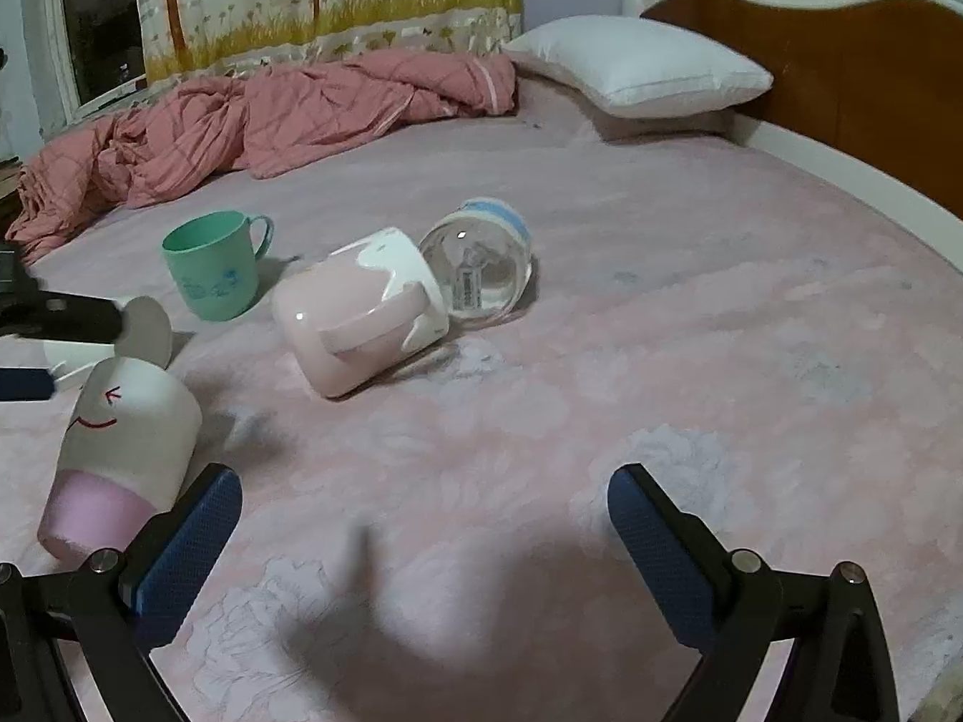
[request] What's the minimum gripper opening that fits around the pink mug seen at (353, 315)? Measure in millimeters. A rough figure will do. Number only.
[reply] 92
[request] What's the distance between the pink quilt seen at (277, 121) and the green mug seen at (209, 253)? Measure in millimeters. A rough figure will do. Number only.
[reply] 791
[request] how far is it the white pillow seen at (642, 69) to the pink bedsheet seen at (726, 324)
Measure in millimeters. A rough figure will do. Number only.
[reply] 595
